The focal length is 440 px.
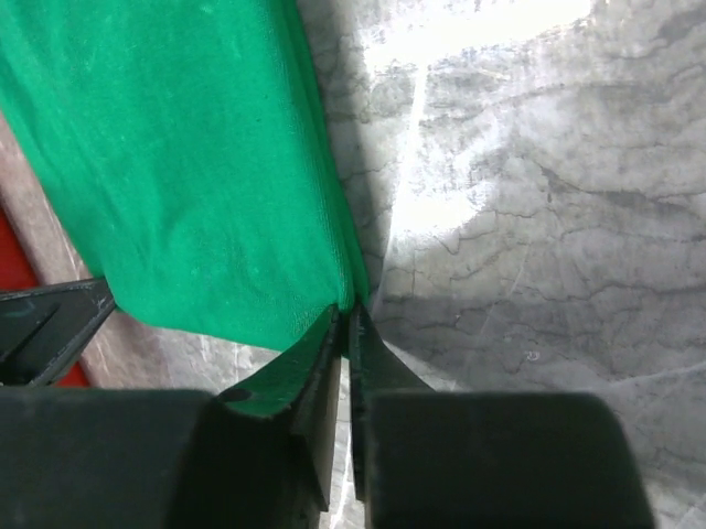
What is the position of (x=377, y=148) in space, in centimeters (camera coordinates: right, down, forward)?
(0.4, -3.2, 12.0)

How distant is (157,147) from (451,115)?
127mm

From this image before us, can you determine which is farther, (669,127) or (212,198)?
(212,198)

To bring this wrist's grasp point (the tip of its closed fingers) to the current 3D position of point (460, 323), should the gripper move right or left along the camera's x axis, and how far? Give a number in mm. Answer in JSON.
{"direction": "right", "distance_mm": 34}

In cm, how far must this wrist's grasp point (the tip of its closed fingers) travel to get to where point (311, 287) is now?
1.6

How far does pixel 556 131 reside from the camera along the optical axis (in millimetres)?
91

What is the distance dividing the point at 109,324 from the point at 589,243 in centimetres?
36.3

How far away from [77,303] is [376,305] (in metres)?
0.21

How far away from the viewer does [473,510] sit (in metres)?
0.03

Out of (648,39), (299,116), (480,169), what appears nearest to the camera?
(648,39)

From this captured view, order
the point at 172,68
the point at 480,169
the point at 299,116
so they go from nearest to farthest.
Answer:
the point at 480,169 → the point at 299,116 → the point at 172,68

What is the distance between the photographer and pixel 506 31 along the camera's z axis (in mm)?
89

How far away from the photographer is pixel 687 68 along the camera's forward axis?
0.07m

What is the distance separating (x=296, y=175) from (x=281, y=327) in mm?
70

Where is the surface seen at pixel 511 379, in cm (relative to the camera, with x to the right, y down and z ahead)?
(4.2, 3.3, 12.3)

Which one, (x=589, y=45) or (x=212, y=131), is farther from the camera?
(x=212, y=131)

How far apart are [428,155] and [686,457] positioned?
0.09 metres

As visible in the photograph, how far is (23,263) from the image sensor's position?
0.43 metres

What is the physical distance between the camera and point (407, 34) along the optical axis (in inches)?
4.01

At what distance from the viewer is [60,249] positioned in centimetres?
35.0

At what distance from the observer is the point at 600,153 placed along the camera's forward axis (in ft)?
0.29

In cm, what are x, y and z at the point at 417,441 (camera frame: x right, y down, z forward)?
(0.4, 1.3, 3.2)

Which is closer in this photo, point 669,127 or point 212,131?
point 669,127

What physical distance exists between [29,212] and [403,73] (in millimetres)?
388

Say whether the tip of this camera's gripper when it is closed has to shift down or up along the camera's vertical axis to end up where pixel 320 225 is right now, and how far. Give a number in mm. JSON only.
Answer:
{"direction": "up", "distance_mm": 30}

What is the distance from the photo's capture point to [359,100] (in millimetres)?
118

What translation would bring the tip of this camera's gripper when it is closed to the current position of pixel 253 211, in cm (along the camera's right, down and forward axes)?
(-3.4, -3.7, 0.7)
